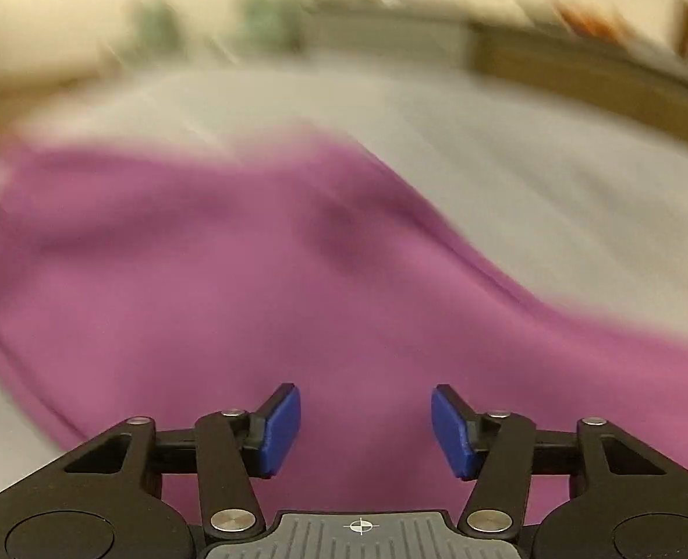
What's the depth to the surface at (x=261, y=554) in cm? A rough figure will do. Number only.
5
How distant is the surface at (x=644, y=39) from the surface at (x=275, y=41) in cm? A rough figure will do. Number only.
147
Check whether the surface at (x=132, y=103) lies at a greater depth than the surface at (x=644, y=39). Answer yes or no.
No.
